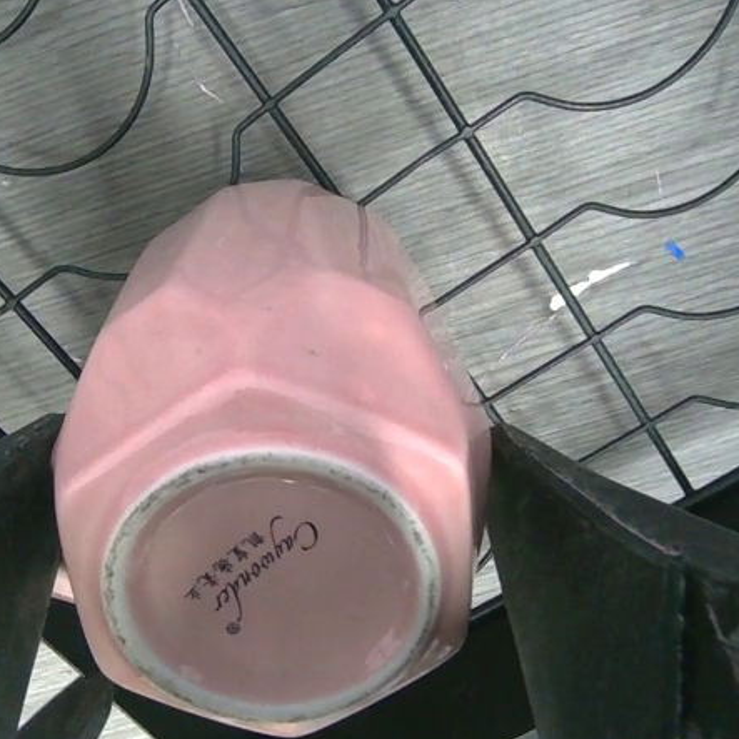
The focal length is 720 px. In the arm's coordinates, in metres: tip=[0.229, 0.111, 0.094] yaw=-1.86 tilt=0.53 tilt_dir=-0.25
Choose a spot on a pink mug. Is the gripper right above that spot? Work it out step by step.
Pink mug: at (271, 456)
Going straight down, the gripper lands at: (275, 439)
Gap right in the picture ≈ 0.001 m
Gap up in the picture ≈ 0.024 m, after correcting for the viewing angle (in raw pixels, the point is below the landing spot)
Picture right, in the arm's axes = (cos(yaw), sin(yaw)) = (cos(-1.86), sin(-1.86)) = (-0.285, -0.958)
Picture up, in the arm's axes = (-sin(yaw), cos(yaw)) = (0.958, -0.285)
Move = gap right × picture right + gap up × picture up = 0.001 × (-0.285, -0.958) + 0.024 × (0.958, -0.285) = (0.023, -0.008) m
Goal = tip + move = (0.229, 0.111) + (0.023, -0.008) = (0.252, 0.103) m
Length of the move = √(0.023² + (-0.008)²) = 0.024 m
Lined up (within 0.02 m)? 0.024 ≥ 0.02, so no
